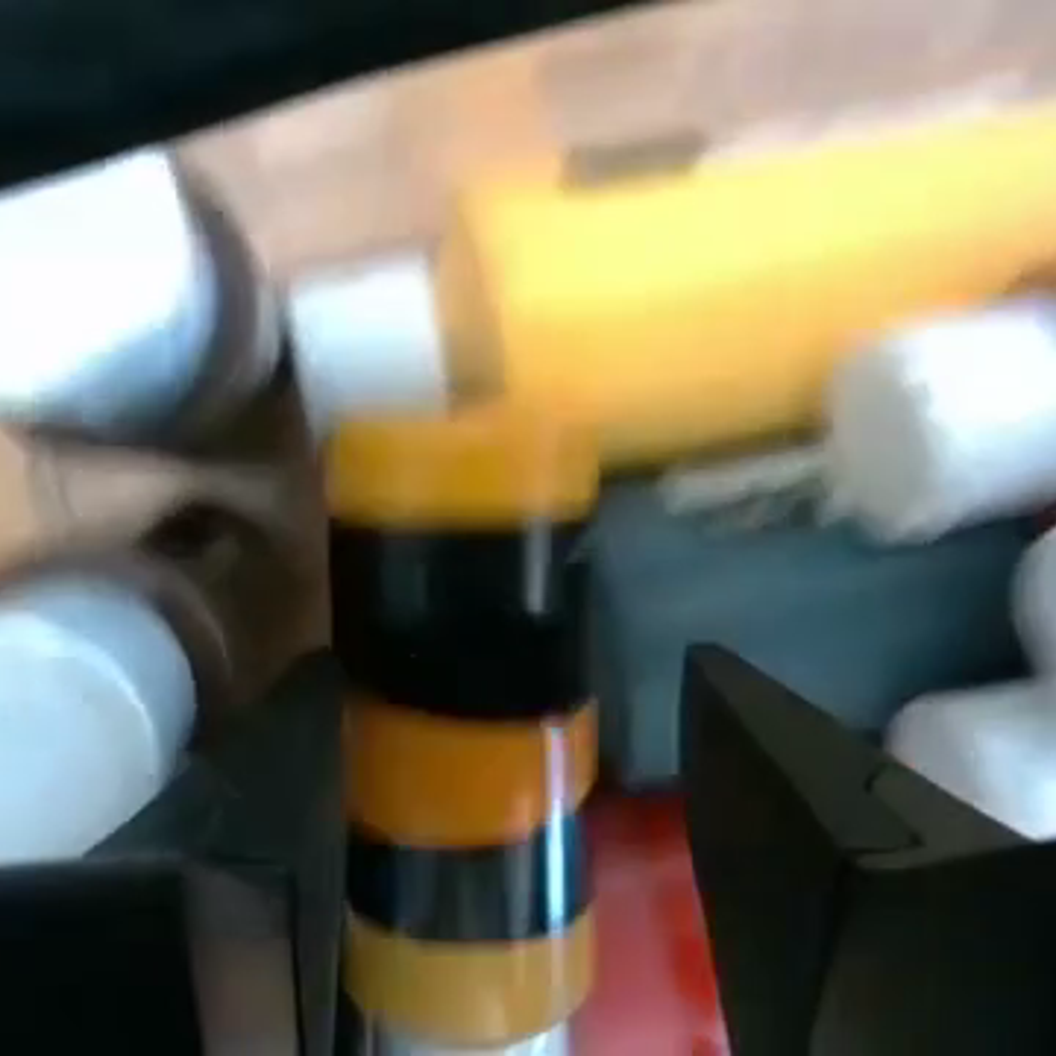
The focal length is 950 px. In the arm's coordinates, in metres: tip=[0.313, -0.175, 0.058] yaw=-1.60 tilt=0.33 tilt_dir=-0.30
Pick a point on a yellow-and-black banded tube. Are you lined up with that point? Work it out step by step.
Yellow-and-black banded tube: at (456, 690)
Spot straight below the gripper: (505, 702)
Error right in the picture: about -0.007 m
Error up in the picture: about 0.003 m
Picture right, in the arm's axes = (cos(yaw), sin(yaw)) = (cos(-1.60), sin(-1.60)) = (-0.029, -1.000)
Picture up, in the arm's axes = (-sin(yaw), cos(yaw)) = (1.000, -0.029)
Move = error right * picture right + error up * picture up = -0.007 * (-0.029, -1.000) + 0.003 * (1.000, -0.029) = (0.003, 0.007) m
Target = tip + move = (0.313, -0.175) + (0.003, 0.007) = (0.316, -0.168) m
Distance to move = sqrt(0.003^2 + 0.007^2) = 0.008 m
Lined up (within 0.02 m)? 0.008 < 0.02, so yes
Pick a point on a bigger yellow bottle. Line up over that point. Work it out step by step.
Bigger yellow bottle: at (881, 203)
Spot straight below the gripper: (505, 702)
Error right in the picture: about 0.048 m
Error up in the picture: about 0.059 m
Picture right, in the arm's axes = (cos(yaw), sin(yaw)) = (cos(-1.60), sin(-1.60)) = (-0.029, -1.000)
Picture up, in the arm's axes = (-sin(yaw), cos(yaw)) = (1.000, -0.029)
Move = error right * picture right + error up * picture up = 0.048 * (-0.029, -1.000) + 0.059 * (1.000, -0.029) = (0.058, -0.050) m
Target = tip + move = (0.313, -0.175) + (0.058, -0.050) = (0.371, -0.225) m
Distance to move = sqrt(0.058^2 + (-0.050)^2) = 0.077 m
Lined up before moving (within 0.02 m)? 0.077 >= 0.02, so no
